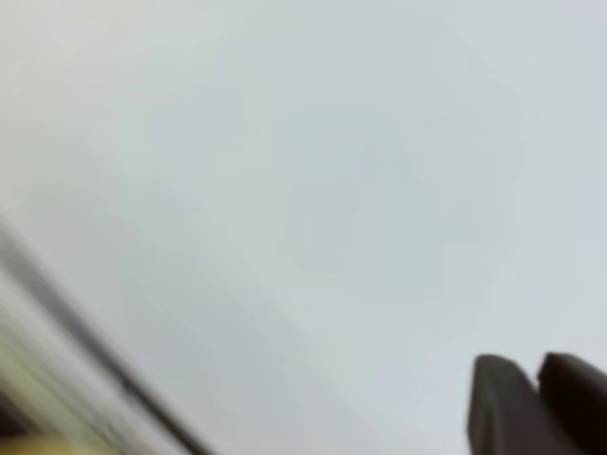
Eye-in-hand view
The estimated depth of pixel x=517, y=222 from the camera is 333 mm.
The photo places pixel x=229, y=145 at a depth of 323 mm.
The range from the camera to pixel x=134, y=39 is 306 mm.
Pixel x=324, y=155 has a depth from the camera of 324 mm.
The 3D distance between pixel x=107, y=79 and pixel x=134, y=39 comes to 26 mm.
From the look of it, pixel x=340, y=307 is 356 mm from the camera.
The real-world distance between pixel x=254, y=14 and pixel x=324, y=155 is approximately 82 mm.
